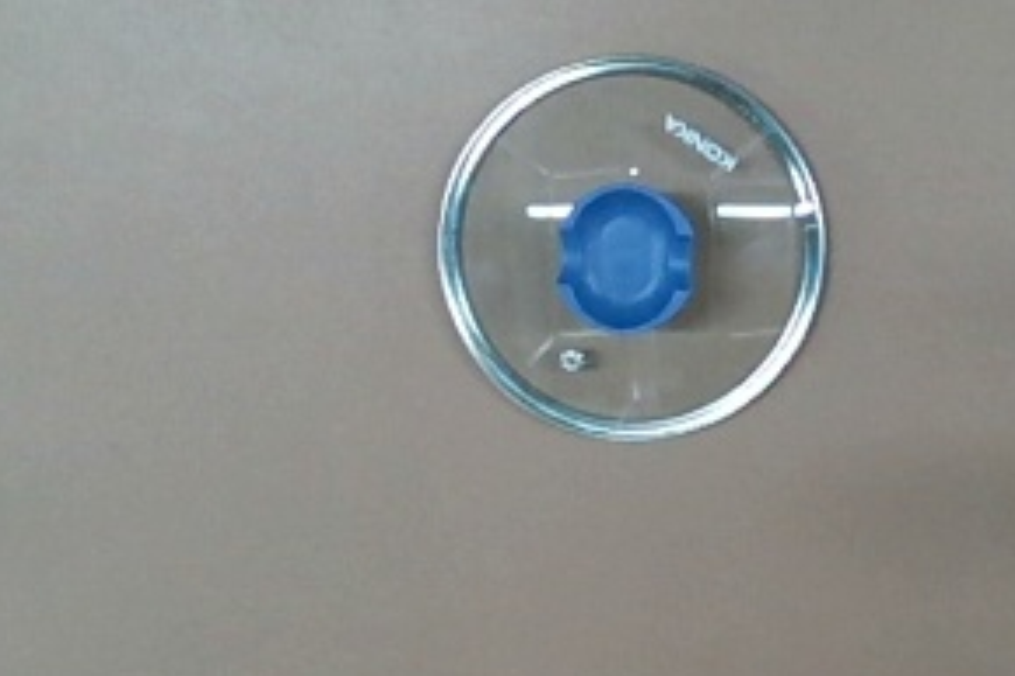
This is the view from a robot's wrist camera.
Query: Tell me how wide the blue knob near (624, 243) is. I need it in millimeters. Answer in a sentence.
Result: The width of the blue knob near (624, 243) is 55 mm.
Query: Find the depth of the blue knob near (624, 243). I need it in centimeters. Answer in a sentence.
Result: Seen from the camera, the blue knob near (624, 243) lies at a depth of 55.5 cm.
